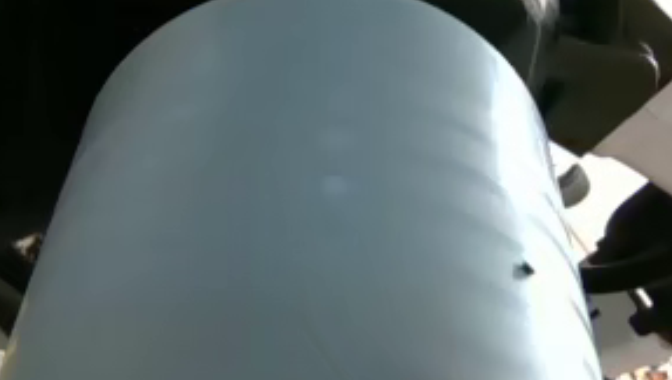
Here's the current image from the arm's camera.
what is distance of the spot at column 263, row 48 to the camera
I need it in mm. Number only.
89
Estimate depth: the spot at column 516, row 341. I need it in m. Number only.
0.069
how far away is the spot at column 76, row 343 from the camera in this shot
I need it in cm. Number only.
6.7
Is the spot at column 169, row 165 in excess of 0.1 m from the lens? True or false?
false
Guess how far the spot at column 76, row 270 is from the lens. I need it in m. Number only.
0.074
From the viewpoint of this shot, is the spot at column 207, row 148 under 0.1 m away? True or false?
true
